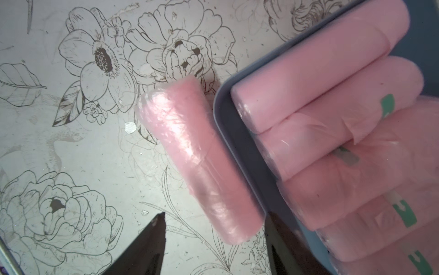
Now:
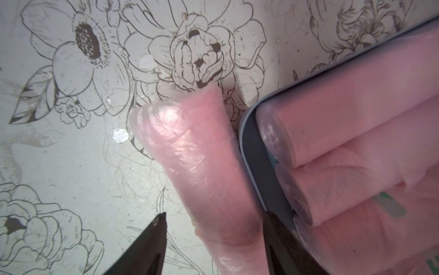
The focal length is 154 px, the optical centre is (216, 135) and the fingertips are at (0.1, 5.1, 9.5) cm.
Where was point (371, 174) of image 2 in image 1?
[324, 131]
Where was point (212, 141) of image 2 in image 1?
[191, 114]
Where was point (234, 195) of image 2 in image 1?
[213, 156]
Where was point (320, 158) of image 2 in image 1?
[281, 122]
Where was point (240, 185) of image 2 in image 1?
[218, 148]
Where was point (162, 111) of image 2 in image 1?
[154, 96]
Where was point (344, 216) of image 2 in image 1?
[309, 169]
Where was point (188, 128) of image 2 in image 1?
[173, 106]
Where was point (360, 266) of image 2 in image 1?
[324, 207]
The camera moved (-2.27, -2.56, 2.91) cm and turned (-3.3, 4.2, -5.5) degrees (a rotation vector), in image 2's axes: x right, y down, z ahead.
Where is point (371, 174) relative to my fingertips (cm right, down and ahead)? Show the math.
Match in image 1: (324, 131)
Lens distortion: small
With the camera's turn undone = (324, 131) rotated by (3.3, -4.2, 5.5) degrees = (308, 132)
Disparity in x = 308 - 371 = -63 px
Pixels from centre = 308 - 216 = 92 px
Depth = (focal length * move right - pixels from centre * move ahead) / disparity = (154 * (-2.27) - 92 * 2.91) / (-63) = (-349.58 - 267.72) / (-63) = -617.3 / (-63) = 9.8 cm
Right of the camera = (x - centre x) * depth / focal length = (371 - 216) * 9.8 / 154 = 9.9 cm
Down from the camera = (y - centre y) * depth / focal length = (174 - 135) * 9.8 / 154 = 2.5 cm
Offset = (right, down, depth) - fingertips = (9.9, 2.5, 9.8) - (0.1, 5.1, 9.5) = (9.8, -2.6, 0.3) cm
Would closing now pinch that exact spot? no
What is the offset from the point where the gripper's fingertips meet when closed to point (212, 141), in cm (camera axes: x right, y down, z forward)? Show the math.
Match in image 1: (191, 114)
Lens distortion: small, but non-square pixels can throw off triangulation
Depth by eye ≈ 8.3 cm
Right of the camera = (x - centre x) * depth / focal length = (212 - 216) * 8.3 / 154 = -0.2 cm
Down from the camera = (y - centre y) * depth / focal length = (141 - 135) * 8.3 / 154 = 0.3 cm
Offset = (right, down, depth) - fingertips = (-0.2, 0.3, 8.3) - (0.1, 5.1, 9.5) = (-0.3, -4.8, -1.2) cm
Would closing now pinch that exact spot? no
